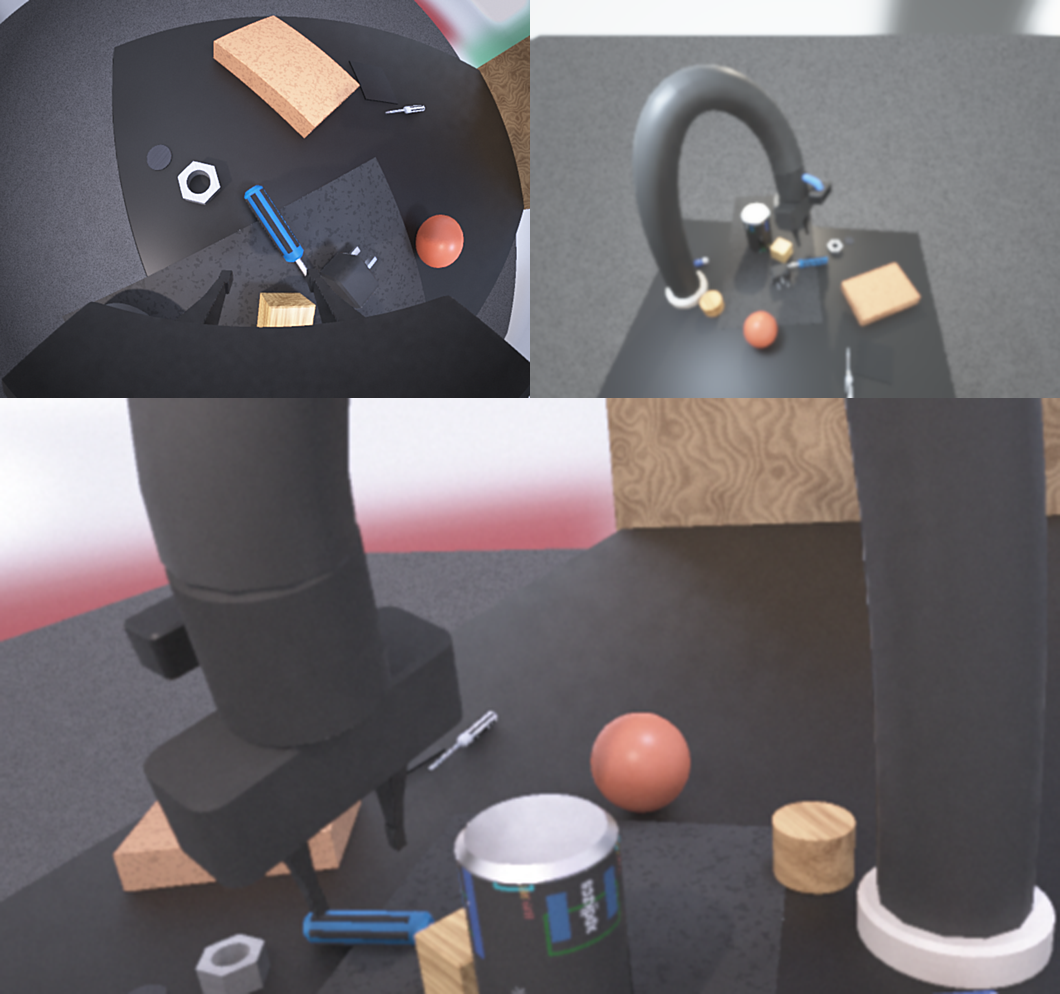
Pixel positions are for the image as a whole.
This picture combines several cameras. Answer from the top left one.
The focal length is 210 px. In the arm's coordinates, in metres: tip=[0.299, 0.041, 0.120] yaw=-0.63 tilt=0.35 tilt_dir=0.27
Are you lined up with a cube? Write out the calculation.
Cube: pixel (285, 310)
Spot straight below the gripper: (253, 260)
Offset right in the image ≈ 0.018 m
Offset up in the image ≈ -0.036 m
Image right, in the arm's axes = (cos(yaw), sin(yaw)) = (cos(-0.63), sin(-0.63)) = (0.808, -0.589)
Image up, in the arm's axes = (-sin(yaw), cos(yaw)) = (0.589, 0.808)
Move = offset right × image right + offset up × image up = 0.018 × (0.808, -0.589) + (-0.036) × (0.589, 0.808) = (-0.007, -0.040) m
New position = tip + move = (0.299, 0.041) + (-0.007, -0.040) = (0.292, 0.001) m
Distance to move = √((-0.007)² + (-0.040)²) = 0.041 m
Lined up (within 0.02 m)? 0.041 ≥ 0.02, so no
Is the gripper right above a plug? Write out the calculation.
Plug: pixel (351, 277)
Spot straight below the gripper: (253, 260)
Offset right in the image ≈ 0.076 m
Offset up in the image ≈ -0.016 m
Image right, in the arm's axes = (cos(yaw), sin(yaw)) = (cos(-0.63), sin(-0.63)) = (0.808, -0.589)
Image up, in the arm's axes = (-sin(yaw), cos(yaw)) = (0.589, 0.808)
Move = offset right × image right + offset up × image up = 0.076 × (0.808, -0.589) + (-0.016) × (0.589, 0.808) = (0.052, -0.058) m
New position = tip + move = (0.299, 0.041) + (0.052, -0.058) = (0.351, -0.017) m
Distance to move = √(0.052² + (-0.058)²) = 0.078 m
Lined up (within 0.02 m)? 0.078 ≥ 0.02, so no
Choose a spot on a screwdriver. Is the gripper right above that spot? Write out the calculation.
Screwdriver: pixel (275, 225)
Spot straight below the gripper: (253, 260)
Offset right in the image ≈ 0.016 m
Offset up in the image ≈ 0.031 m
Image right, in the arm's axes = (cos(yaw), sin(yaw)) = (cos(-0.63), sin(-0.63)) = (0.808, -0.589)
Image up, in the arm's axes = (-sin(yaw), cos(yaw)) = (0.589, 0.808)
Move = offset right × image right + offset up × image up = 0.016 × (0.808, -0.589) + 0.031 × (0.589, 0.808) = (0.031, 0.016) m
New position = tip + move = (0.299, 0.041) + (0.031, 0.016) = (0.330, 0.057) m
Distance to move = √(0.031² + 0.016²) = 0.035 m
Lined up (within 0.02 m)? 0.035 ≥ 0.02, so no
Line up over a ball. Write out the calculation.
Ball: pixel (439, 241)
Spot straight below the gripper: (253, 260)
Offset right in the image ≈ 0.199 m
Offset up in the image ≈ 0.002 m
Image right, in the arm's axes = (cos(yaw), sin(yaw)) = (cos(-0.63), sin(-0.63)) = (0.808, -0.589)
Image up, in the arm's axes = (-sin(yaw), cos(yaw)) = (0.589, 0.808)
Move = offset right × image right + offset up × image up = 0.199 × (0.808, -0.589) + 0.002 × (0.589, 0.808) = (0.162, -0.116) m
New position = tip + move = (0.299, 0.041) + (0.162, -0.116) = (0.461, -0.075) m
Distance to move = √(0.162² + (-0.116)²) = 0.199 m
Lined up before moving (within 0.02 m)? 0.199 ≥ 0.02, so no
